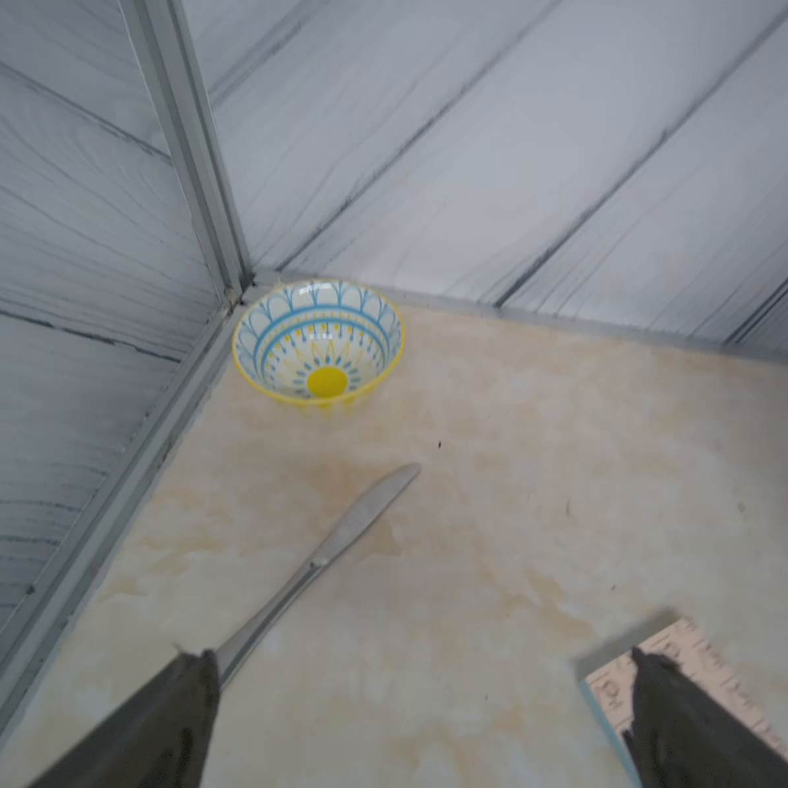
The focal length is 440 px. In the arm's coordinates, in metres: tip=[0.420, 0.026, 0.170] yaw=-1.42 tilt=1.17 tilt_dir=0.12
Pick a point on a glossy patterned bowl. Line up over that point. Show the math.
Glossy patterned bowl: at (318, 345)
Going straight down, the gripper lands at: (379, 744)
Offset right in the image ~ -0.058 m
Offset up in the image ~ 0.255 m
Image right, in the arm's axes = (cos(yaw), sin(yaw)) = (cos(-1.42), sin(-1.42)) = (0.150, -0.989)
Image up, in the arm's axes = (-sin(yaw), cos(yaw)) = (0.989, 0.150)
Move = offset right * image right + offset up * image up = -0.058 * (0.150, -0.989) + 0.255 * (0.989, 0.150) = (0.243, 0.096) m
Goal = tip + move = (0.420, 0.026) + (0.243, 0.096) = (0.663, 0.122) m
Distance to move = sqrt(0.243**2 + 0.096**2) = 0.261 m
Lined up to begin with (within 0.02 m)? 0.261 >= 0.02, so no
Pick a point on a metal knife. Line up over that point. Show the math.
Metal knife: at (352, 519)
Going straight down, the gripper lands at: (379, 744)
Offset right in the image ~ -0.020 m
Offset up in the image ~ 0.112 m
Image right, in the arm's axes = (cos(yaw), sin(yaw)) = (cos(-1.42), sin(-1.42)) = (0.150, -0.989)
Image up, in the arm's axes = (-sin(yaw), cos(yaw)) = (0.989, 0.150)
Move = offset right * image right + offset up * image up = -0.020 * (0.150, -0.989) + 0.112 * (0.989, 0.150) = (0.108, 0.037) m
Goal = tip + move = (0.420, 0.026) + (0.108, 0.037) = (0.528, 0.063) m
Distance to move = sqrt(0.108**2 + 0.037**2) = 0.114 m
Lined up to begin with (within 0.02 m)? 0.114 >= 0.02, so no
